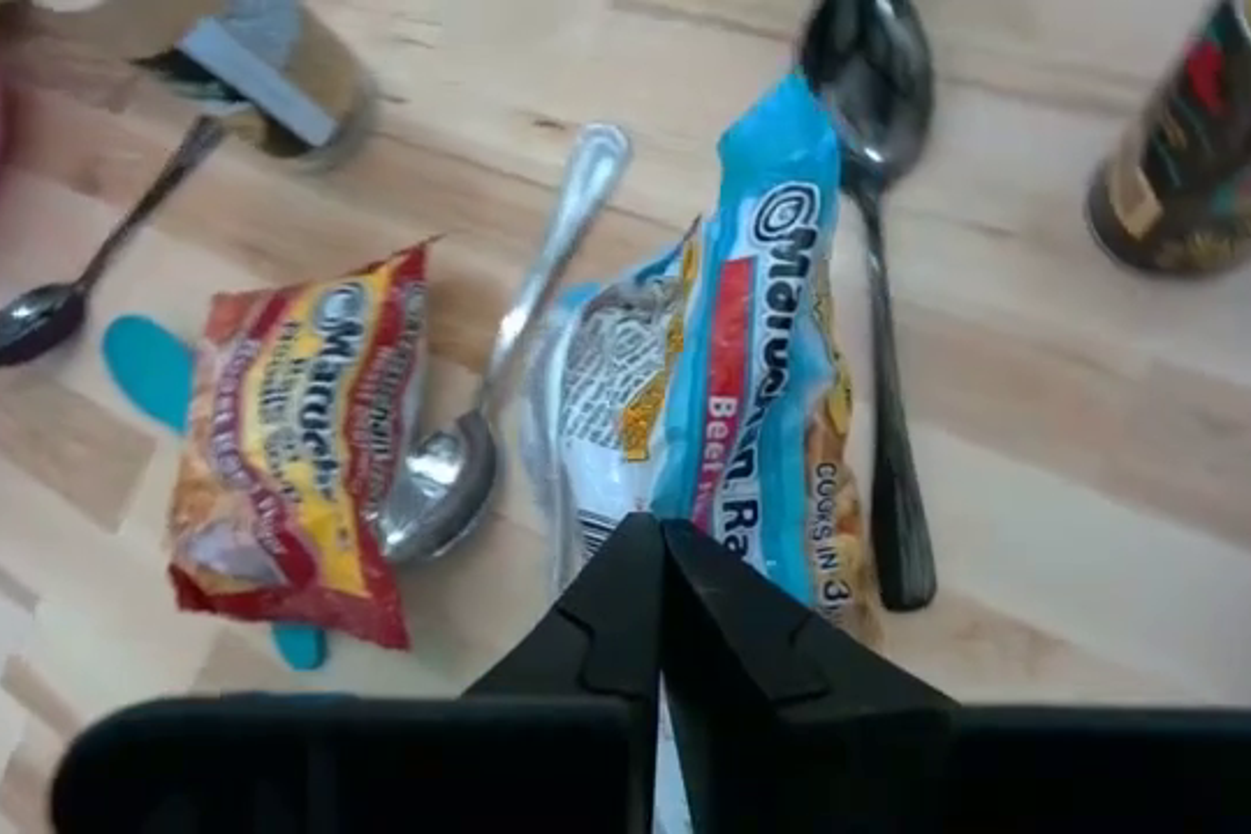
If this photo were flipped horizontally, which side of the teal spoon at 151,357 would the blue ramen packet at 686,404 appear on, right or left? left
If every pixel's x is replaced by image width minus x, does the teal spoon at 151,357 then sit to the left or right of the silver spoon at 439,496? right
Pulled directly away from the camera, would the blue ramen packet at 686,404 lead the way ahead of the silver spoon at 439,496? no
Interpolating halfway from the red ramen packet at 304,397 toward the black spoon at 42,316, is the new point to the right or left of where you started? left
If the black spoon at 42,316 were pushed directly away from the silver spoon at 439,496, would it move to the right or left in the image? left
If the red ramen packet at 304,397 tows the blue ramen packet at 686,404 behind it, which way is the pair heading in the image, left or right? left
